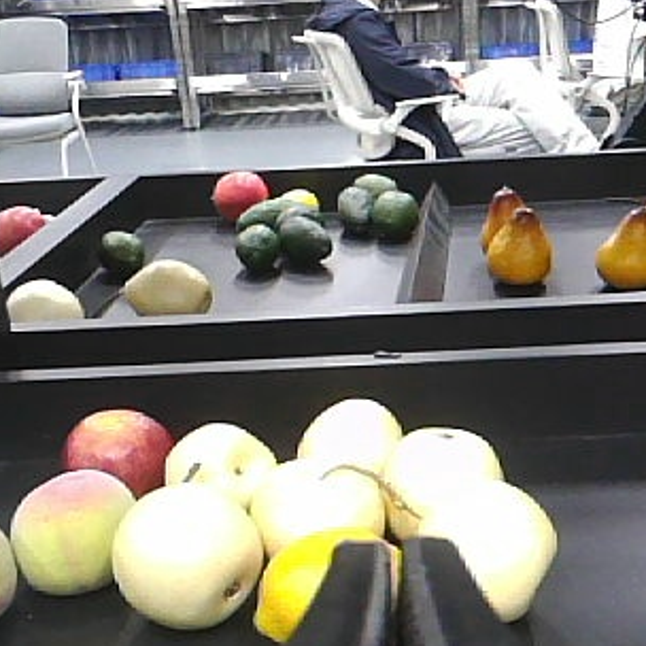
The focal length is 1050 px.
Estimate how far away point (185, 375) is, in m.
0.819
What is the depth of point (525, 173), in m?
1.566
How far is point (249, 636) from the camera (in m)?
0.608
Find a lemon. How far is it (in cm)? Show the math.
Position in the image: (294, 576)
Endpoints: (255, 624), (348, 528)
Span in pixels = √((348 − 255)² + (624 − 528)²) = 134 px
True span ≈ 7.2 cm
Distance from the camera = focal length × true span / span in pixels = 1050 × 7.2 / 134 = 56.4 cm
